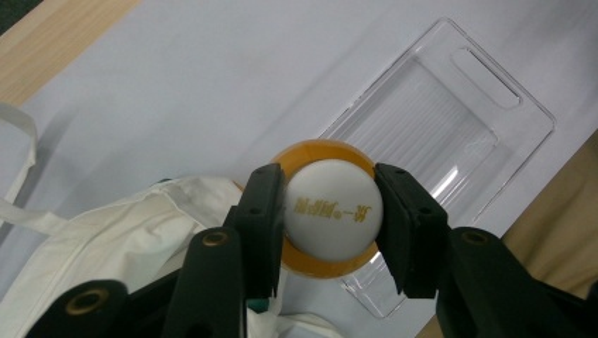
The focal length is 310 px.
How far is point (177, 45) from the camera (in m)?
0.353
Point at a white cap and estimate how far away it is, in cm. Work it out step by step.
Pixel: (333, 199)
Opposite edges: (333, 159), (333, 261)
Apparent span = 261 - 159 = 102 px
Physical span ≈ 3.1 cm
Distance = focal length · physical span / apparent span = 310 · 3.1 / 102 = 9.4 cm
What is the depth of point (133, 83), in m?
0.347
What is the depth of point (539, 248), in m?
0.456
